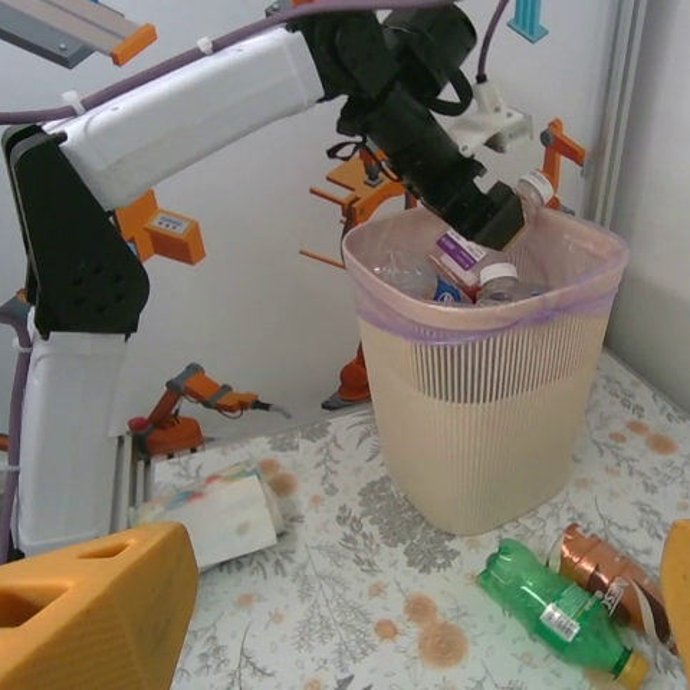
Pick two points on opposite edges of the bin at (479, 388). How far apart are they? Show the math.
Physical size ≈ 22.9 cm
Opposite edges: (368, 370), (594, 373)
Size in the image = √((594 - 368)² + (373 - 370)²) = 226 px
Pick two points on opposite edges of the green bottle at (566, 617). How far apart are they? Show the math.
Physical size ≈ 5.5 cm
Opposite edges: (547, 643), (586, 593)
Size in the image = √((586 - 547)² + (643 - 593)²) = 63 px
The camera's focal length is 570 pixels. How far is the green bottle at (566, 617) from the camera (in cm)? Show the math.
Depth = focal length × physical size / size in the image = 570 × 5.5 / 63 = 49.8 cm
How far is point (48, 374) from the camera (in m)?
0.386
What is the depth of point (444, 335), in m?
0.486
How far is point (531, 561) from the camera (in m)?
0.534
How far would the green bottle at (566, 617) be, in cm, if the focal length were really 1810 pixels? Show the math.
Depth = focal length × physical size / size in the image = 1810 × 5.5 / 63 = 158.0 cm
